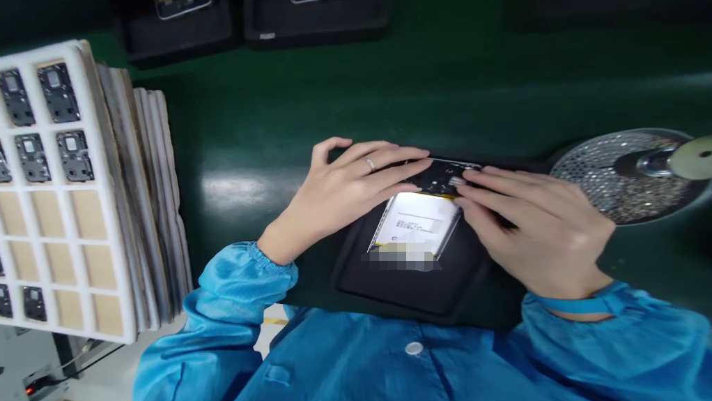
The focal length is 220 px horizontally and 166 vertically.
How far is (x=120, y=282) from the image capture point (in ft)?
0.589

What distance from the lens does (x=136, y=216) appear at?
202mm

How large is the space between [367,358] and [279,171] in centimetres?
30.0

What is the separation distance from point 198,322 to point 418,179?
33.0 cm

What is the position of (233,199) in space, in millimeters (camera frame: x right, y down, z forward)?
(-166, -5, 282)

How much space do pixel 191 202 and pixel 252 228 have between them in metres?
0.110

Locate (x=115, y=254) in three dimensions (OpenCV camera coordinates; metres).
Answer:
(-0.264, 0.078, 0.179)

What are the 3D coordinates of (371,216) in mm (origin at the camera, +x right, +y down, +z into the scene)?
(16, 26, 280)

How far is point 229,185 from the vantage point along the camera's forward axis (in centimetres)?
27.8

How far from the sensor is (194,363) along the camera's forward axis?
172 millimetres

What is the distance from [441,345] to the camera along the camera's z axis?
0.261m

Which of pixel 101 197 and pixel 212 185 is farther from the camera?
pixel 212 185

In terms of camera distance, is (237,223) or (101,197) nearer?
(101,197)

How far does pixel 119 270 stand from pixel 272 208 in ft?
0.680

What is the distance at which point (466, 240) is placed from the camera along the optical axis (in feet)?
0.951

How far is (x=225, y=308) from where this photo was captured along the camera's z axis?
0.218 metres

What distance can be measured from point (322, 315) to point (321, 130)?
1.066 feet

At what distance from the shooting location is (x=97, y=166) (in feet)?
0.554

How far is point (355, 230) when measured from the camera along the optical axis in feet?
0.915

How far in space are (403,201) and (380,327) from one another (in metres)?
0.212
